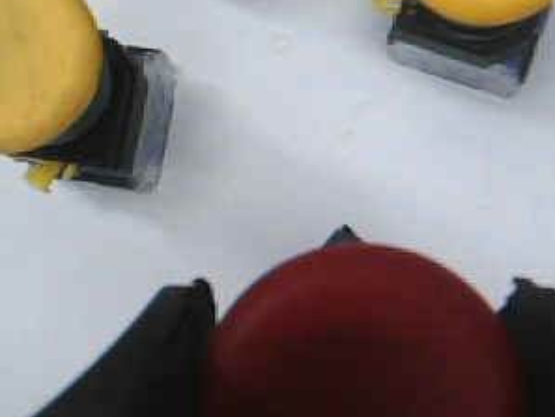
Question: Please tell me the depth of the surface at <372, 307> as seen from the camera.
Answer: 0.107 m

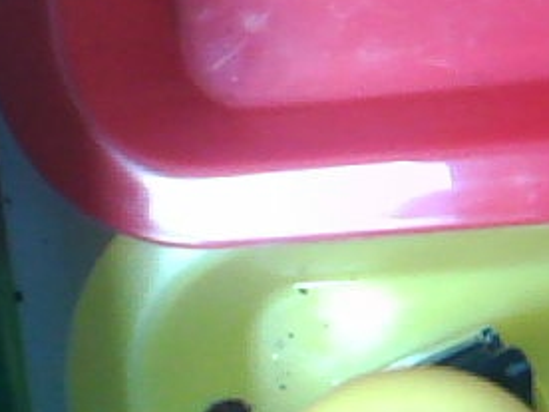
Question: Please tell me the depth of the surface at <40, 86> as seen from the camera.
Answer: 0.169 m

